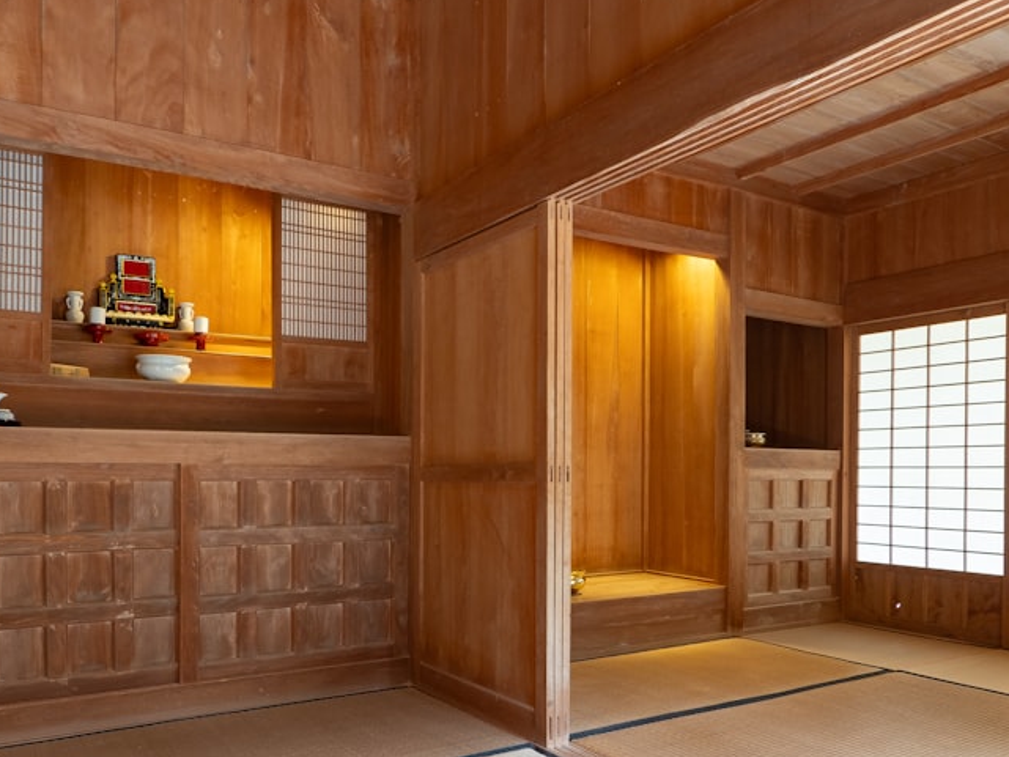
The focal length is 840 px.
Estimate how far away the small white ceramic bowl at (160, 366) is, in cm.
439.8
